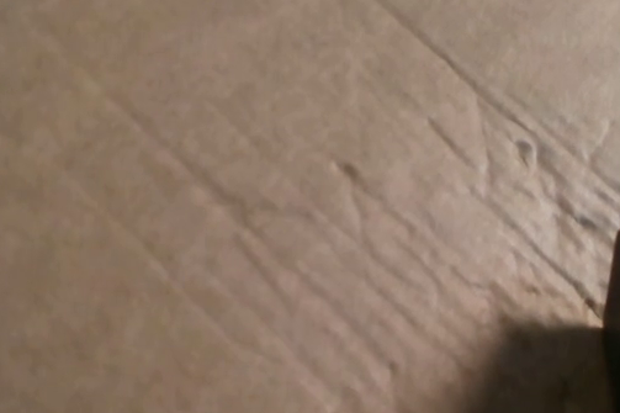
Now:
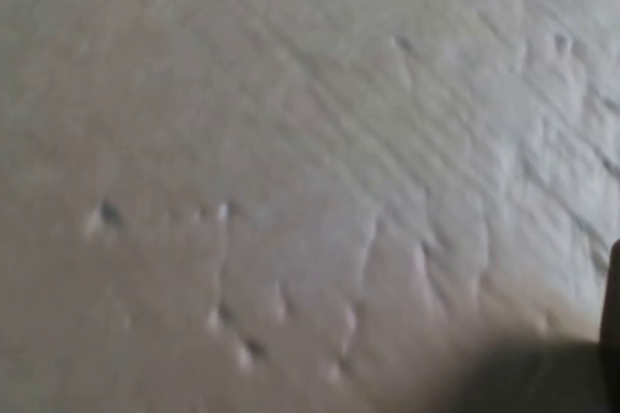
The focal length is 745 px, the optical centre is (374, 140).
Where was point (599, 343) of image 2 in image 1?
on the gripper
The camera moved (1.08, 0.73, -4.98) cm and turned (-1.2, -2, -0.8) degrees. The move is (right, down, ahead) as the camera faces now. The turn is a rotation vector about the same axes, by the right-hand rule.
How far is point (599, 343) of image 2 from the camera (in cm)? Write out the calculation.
Same point in image 1: it moves with the camera, so can't triangulate
Depth by eye ≈ 11.9 cm
